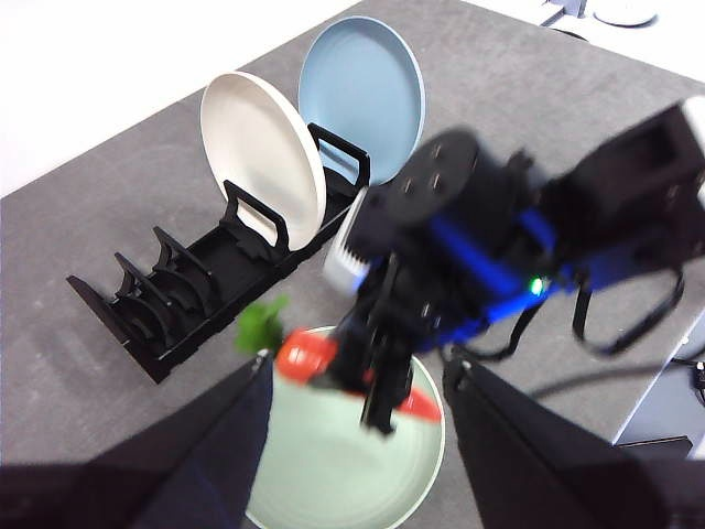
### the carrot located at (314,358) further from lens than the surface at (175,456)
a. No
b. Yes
b.

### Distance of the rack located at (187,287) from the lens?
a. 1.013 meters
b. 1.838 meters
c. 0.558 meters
c.

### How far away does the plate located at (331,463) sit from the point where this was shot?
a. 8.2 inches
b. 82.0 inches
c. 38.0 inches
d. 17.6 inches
d.

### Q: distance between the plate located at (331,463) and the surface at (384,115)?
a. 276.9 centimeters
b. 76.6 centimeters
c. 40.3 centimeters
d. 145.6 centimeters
c.

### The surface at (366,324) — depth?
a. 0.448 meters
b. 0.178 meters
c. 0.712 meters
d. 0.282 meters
d.

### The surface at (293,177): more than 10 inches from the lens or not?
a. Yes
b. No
a.

